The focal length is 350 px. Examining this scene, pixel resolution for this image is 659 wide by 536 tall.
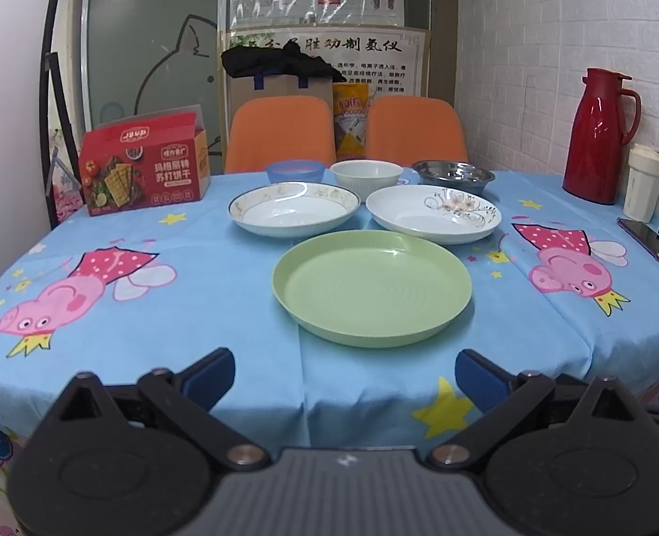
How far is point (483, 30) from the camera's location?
1.053 m

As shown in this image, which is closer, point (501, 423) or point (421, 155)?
point (501, 423)

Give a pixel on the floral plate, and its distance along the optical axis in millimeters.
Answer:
(433,213), 480 millimeters

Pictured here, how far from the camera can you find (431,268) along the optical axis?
0.344m

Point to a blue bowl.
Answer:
(295, 172)

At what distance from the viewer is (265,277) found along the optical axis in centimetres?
34.2

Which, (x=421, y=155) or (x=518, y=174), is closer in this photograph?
(x=518, y=174)

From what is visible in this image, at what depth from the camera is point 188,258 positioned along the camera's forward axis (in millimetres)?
381

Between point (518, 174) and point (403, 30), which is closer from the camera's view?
point (518, 174)

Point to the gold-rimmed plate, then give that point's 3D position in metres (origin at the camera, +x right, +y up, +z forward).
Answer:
(293,208), at (-0.052, 0.085, 0.499)

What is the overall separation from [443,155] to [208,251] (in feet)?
3.190

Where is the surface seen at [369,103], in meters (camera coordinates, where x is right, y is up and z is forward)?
(0.169, 0.735, 1.442)

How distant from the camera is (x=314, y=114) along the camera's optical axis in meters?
1.043

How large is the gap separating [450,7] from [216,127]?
1.241 metres

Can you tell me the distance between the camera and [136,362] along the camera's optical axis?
235 mm

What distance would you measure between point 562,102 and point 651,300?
2.383 feet

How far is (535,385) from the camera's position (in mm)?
82

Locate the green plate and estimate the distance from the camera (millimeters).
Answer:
(371, 287), 324 millimeters

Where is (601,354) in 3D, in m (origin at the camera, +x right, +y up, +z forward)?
(0.228, -0.074, 0.223)

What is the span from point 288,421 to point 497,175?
705mm

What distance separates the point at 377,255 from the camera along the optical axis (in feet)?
1.223
